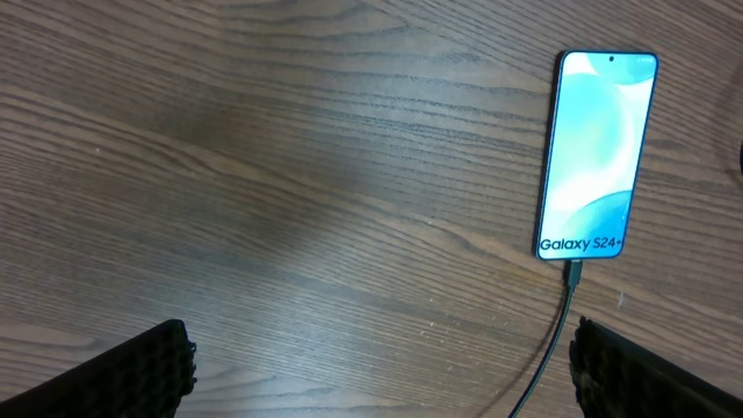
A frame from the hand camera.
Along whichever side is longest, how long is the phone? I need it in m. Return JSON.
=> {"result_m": 0.156}
